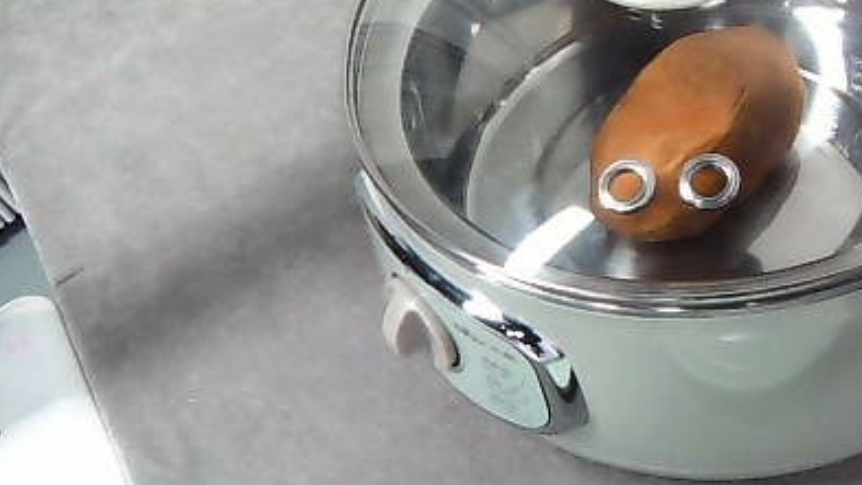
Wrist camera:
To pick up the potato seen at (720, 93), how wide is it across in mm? 61 mm
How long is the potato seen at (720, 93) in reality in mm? 89 mm
